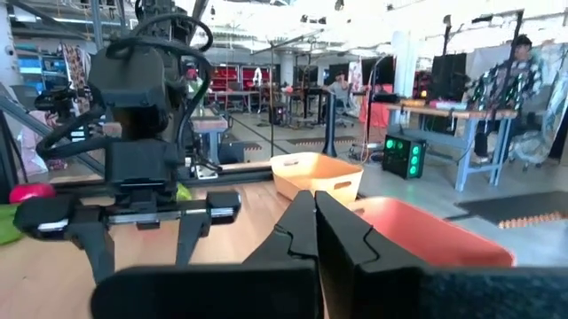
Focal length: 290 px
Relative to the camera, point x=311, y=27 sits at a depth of five hundred thirteen centimetres.
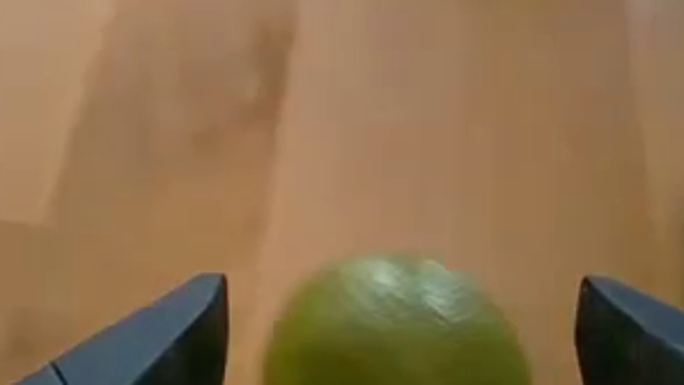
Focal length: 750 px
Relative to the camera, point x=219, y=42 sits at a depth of nineteen centimetres.
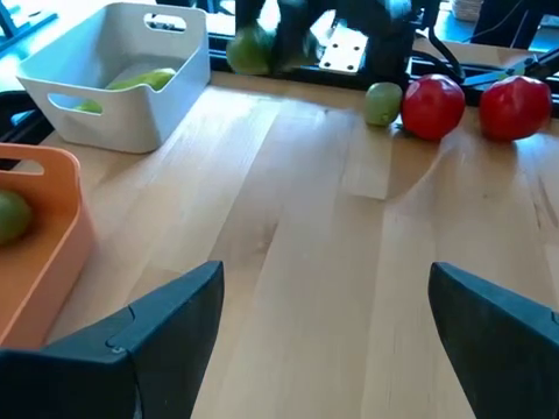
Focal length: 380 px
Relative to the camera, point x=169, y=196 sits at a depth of thirty-seven centimetres.
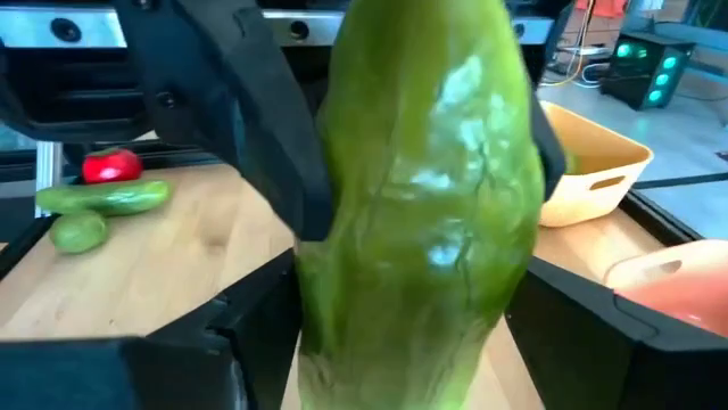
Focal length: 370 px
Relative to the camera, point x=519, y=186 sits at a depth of six centimetres.
